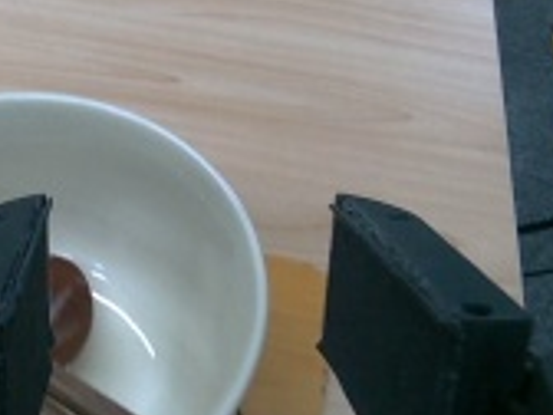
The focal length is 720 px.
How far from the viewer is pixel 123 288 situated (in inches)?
8.55

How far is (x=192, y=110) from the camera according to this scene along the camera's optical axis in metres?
0.298

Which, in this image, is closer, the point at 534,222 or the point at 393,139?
the point at 393,139

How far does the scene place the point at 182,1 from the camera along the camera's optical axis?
1.130 ft

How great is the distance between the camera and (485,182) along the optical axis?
29.5 cm

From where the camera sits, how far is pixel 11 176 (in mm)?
204

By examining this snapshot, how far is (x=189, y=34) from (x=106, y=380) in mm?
180

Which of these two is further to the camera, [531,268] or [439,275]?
[531,268]

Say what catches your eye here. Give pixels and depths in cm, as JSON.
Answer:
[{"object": "cream bowl", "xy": [143, 205], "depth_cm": 20.5}, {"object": "dark spoon", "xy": [70, 307], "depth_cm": 19.8}]

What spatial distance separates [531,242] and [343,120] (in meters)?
0.859

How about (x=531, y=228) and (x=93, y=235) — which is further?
(x=531, y=228)

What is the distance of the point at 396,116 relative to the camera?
31.2 centimetres

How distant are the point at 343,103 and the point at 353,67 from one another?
25 mm

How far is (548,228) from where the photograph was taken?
44.00 inches

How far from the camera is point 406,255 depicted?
0.088 m

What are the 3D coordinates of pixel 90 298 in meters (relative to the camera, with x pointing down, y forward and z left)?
(0.027, 0.204, 0.055)

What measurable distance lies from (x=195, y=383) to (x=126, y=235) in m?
0.051

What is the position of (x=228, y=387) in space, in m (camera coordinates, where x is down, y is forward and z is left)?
(0.038, 0.151, 0.010)
